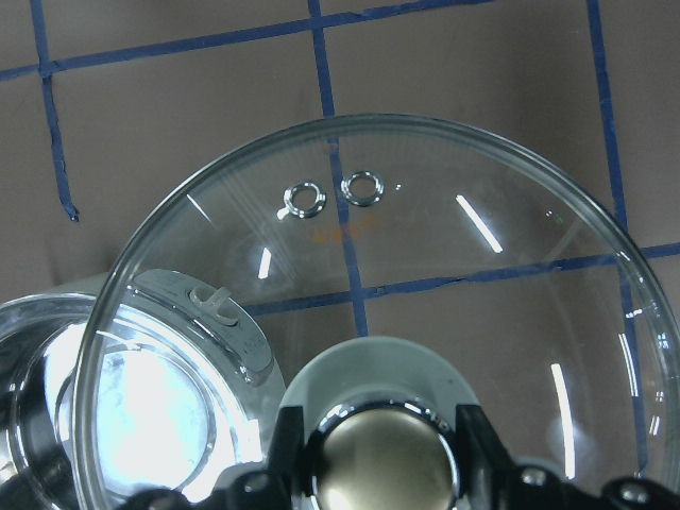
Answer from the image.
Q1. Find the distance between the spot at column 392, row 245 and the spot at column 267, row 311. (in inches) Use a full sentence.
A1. Going straight from the spot at column 392, row 245 to the spot at column 267, row 311 covers 4.7in.

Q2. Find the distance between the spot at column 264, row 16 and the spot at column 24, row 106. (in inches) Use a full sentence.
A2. Going straight from the spot at column 264, row 16 to the spot at column 24, row 106 covers 8.8in.

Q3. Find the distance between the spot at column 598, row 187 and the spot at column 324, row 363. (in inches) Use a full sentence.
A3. Going straight from the spot at column 598, row 187 to the spot at column 324, row 363 covers 14.1in.

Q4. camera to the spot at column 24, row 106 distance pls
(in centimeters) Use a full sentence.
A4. The spot at column 24, row 106 appears at a camera distance of 42.9cm.

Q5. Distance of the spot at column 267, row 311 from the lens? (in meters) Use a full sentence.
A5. From where the picture was taken, the spot at column 267, row 311 is about 0.413m away.

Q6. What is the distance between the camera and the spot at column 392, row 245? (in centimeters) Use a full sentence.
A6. In camera coordinates, the spot at column 392, row 245 has a depth of 39.3cm.

